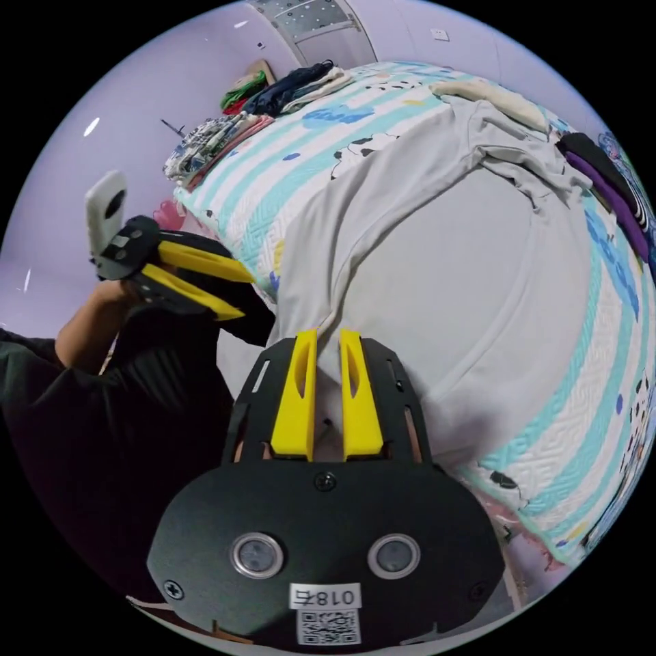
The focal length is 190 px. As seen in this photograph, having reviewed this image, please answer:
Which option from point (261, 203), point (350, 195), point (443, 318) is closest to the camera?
point (443, 318)

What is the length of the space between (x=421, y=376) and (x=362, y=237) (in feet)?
0.530

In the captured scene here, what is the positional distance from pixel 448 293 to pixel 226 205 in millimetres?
480

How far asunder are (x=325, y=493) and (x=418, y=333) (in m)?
0.170

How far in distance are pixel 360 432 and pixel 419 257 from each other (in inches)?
7.30

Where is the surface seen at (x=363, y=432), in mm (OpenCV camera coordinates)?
(12, 35, 64)

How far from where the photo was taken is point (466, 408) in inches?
5.98

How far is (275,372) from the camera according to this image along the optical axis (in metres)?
0.087

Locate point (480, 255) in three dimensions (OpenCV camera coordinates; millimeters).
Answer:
(163, -86, 158)

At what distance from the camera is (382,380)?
84 mm

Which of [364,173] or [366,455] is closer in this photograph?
[366,455]

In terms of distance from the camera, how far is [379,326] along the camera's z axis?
0.660 ft

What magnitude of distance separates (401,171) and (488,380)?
0.281 m

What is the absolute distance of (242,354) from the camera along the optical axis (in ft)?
3.280

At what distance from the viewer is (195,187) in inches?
17.88

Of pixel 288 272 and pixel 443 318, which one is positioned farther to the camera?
pixel 288 272

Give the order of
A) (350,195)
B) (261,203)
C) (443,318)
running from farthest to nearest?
(261,203) → (350,195) → (443,318)

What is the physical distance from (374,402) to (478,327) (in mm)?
148

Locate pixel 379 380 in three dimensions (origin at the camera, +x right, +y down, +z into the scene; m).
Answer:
(0.023, 0.020, 0.083)

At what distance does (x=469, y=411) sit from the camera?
150mm

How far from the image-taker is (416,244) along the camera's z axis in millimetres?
183

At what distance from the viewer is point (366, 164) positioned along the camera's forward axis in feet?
0.717

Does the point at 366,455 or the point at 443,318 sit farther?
the point at 443,318
